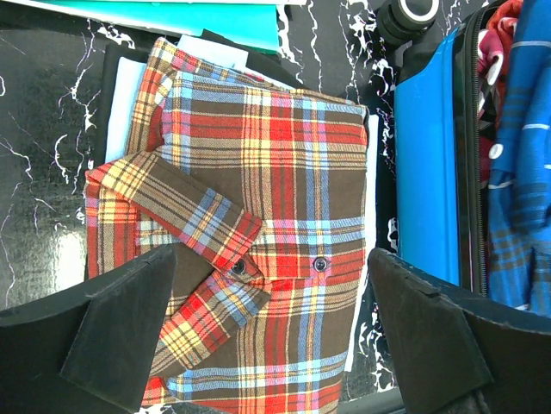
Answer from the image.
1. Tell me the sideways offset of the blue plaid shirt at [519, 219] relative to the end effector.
Right 7.6 in
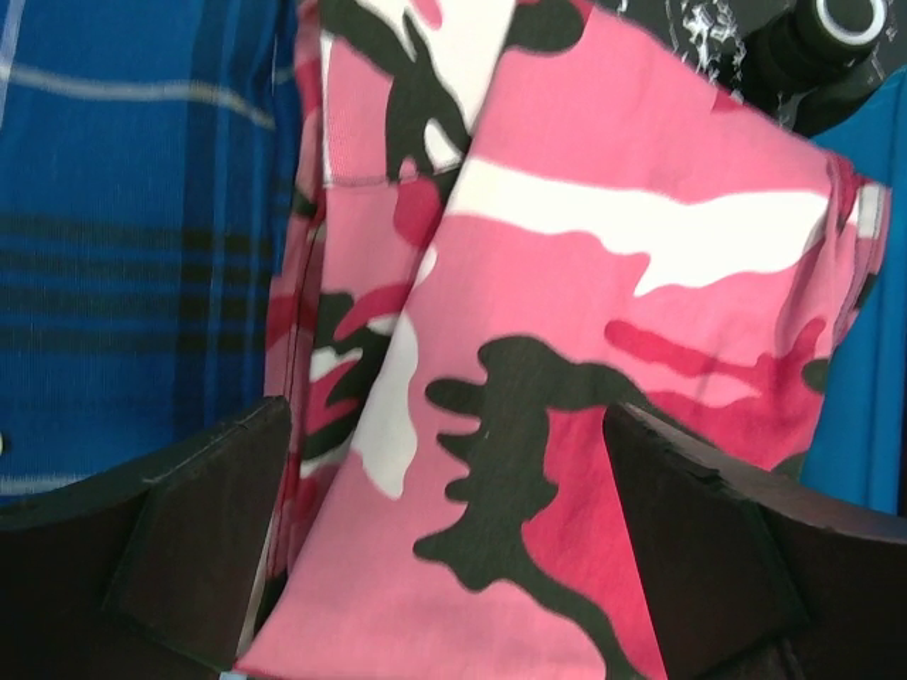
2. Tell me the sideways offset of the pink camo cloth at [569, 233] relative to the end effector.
Right 1.8 in
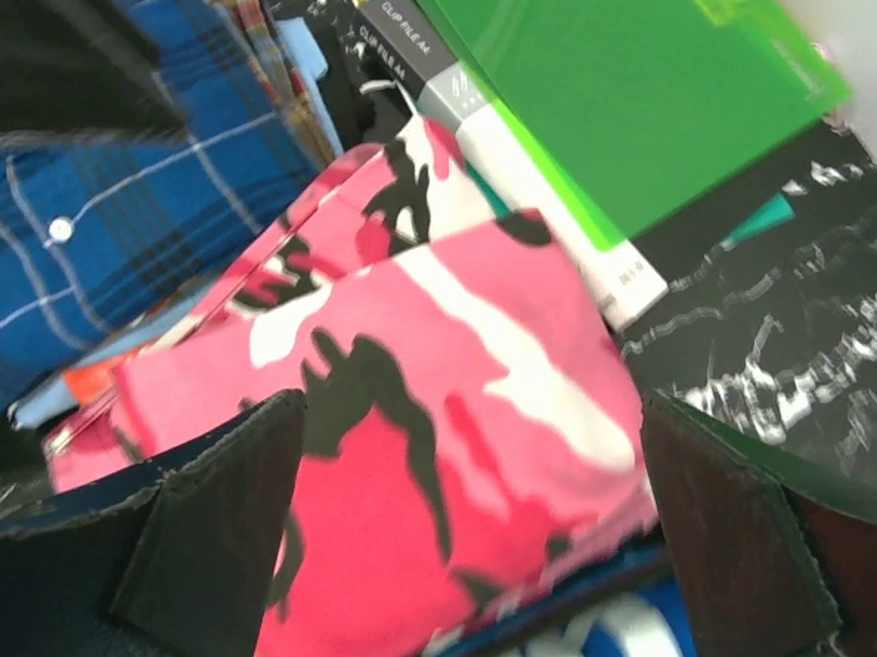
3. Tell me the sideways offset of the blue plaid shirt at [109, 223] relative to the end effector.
Left 8.5 in
